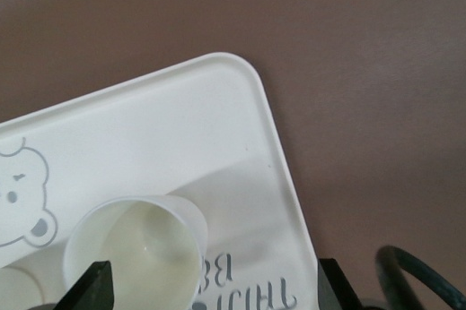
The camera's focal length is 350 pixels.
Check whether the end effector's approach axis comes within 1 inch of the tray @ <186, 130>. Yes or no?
no
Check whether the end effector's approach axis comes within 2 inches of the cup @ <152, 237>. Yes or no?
no
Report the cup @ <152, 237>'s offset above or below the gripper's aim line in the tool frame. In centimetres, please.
You'd move 2.9 centimetres down.
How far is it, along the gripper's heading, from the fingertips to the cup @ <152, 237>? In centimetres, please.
About 10.2 centimetres along the axis.
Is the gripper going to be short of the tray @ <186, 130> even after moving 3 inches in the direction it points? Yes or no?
yes
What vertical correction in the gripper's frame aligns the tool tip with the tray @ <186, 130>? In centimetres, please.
Move the gripper 5.3 centimetres up.
